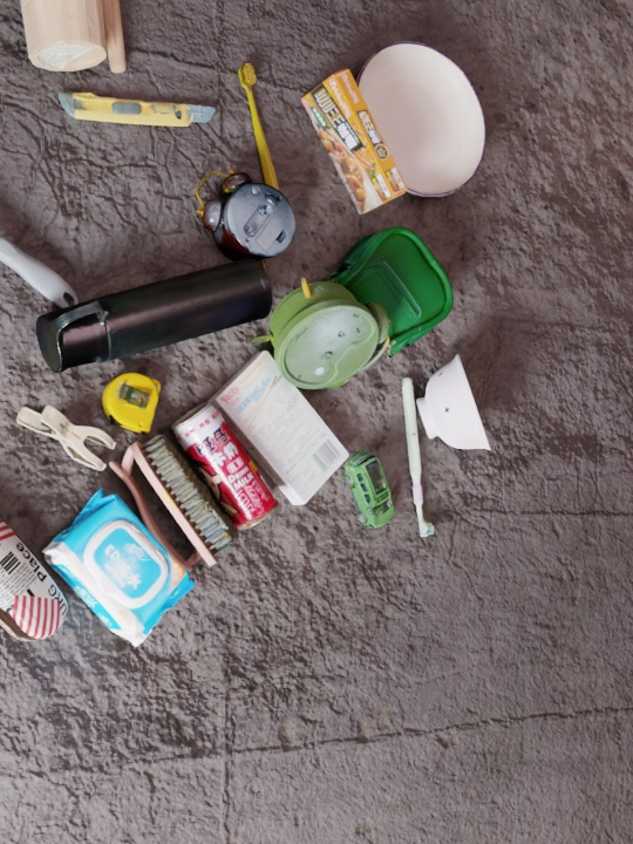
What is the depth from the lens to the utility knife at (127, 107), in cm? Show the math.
Opposite edges: (60, 104), (211, 119)
Real span across the line of sight: about 16.3 cm
Apparent span = sqrt((211 - 60)^2 + (119 - 104)^2) = 152 px
Focal length: about 1080 px
Depth = focal length * real span / apparent span = 1080 * 16.3 / 152 = 115.8 cm
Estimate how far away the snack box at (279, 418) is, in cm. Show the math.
Opposite edges: (236, 373), (325, 484)
Real span across the line of sight: about 15.7 cm
Apparent span = sqrt((325 - 236)^2 + (484 - 373)^2) = 142 px
Depth = focal length * real span / apparent span = 1080 * 15.7 / 142 = 119.4 cm
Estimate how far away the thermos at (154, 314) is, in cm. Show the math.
Opposite edges: (39, 347), (270, 285)
Real span across the line of sight: about 24.4 cm
Apparent span = sqrt((270 - 39)^2 + (347 - 285)^2) = 239 px
Depth = focal length * real span / apparent span = 1080 * 24.4 / 239 = 110.3 cm
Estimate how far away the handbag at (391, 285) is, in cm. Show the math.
Opposite edges: (360, 240), (433, 328)
Real span across the line of sight: about 13.4 cm
Apparent span = sqrt((433 - 360)^2 + (328 - 240)^2) = 114 px
Depth = focal length * real span / apparent span = 1080 * 13.4 / 114 = 126.9 cm
